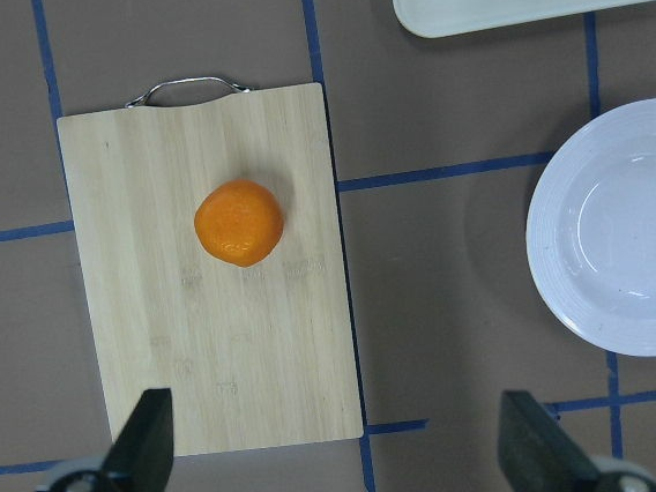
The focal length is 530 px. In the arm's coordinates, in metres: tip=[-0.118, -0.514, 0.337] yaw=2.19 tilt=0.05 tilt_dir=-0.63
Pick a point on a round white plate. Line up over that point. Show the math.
Round white plate: at (590, 237)
Spot straight below the gripper: (320, 235)
Gap right in the image ≈ 0.245 m
Gap up in the image ≈ -0.004 m
Image right, in the arm's axes = (cos(yaw), sin(yaw)) = (cos(2.19), sin(2.19)) = (-0.580, 0.814)
Image up, in the arm's axes = (-sin(yaw), cos(yaw)) = (-0.814, -0.580)
Move = gap right * image right + gap up * image up = 0.245 * (-0.580, 0.814) + (-0.004) * (-0.814, -0.580) = (-0.139, 0.202) m
New position = tip + move = (-0.118, -0.514) + (-0.139, 0.202) = (-0.257, -0.312) m
Length of the move = sqrt((-0.139)^2 + 0.202^2) = 0.245 m
Lined up to begin with (within 0.02 m)? 0.245 >= 0.02, so no
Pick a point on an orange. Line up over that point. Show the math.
Orange: at (238, 221)
Spot straight below the gripper: (320, 235)
Gap right in the image ≈ -0.067 m
Gap up in the image ≈ 0.021 m
Image right, in the arm's axes = (cos(yaw), sin(yaw)) = (cos(2.19), sin(2.19)) = (-0.580, 0.814)
Image up, in the arm's axes = (-sin(yaw), cos(yaw)) = (-0.814, -0.580)
Move = gap right * image right + gap up * image up = -0.067 * (-0.580, 0.814) + 0.021 * (-0.814, -0.580) = (0.022, -0.067) m
New position = tip + move = (-0.118, -0.514) + (0.022, -0.067) = (-0.096, -0.581) m
Length of the move = sqrt(0.022^2 + (-0.067)^2) = 0.071 m
Lined up to begin with (within 0.02 m)? 0.071 >= 0.02, so no
